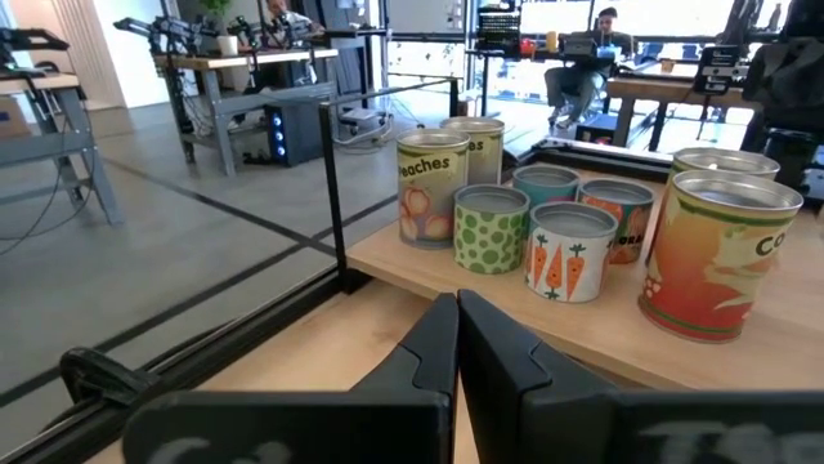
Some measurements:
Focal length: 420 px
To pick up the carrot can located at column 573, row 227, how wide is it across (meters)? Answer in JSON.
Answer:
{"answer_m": 0.059}
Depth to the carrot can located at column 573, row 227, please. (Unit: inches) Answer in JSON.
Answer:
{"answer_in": 12.7}
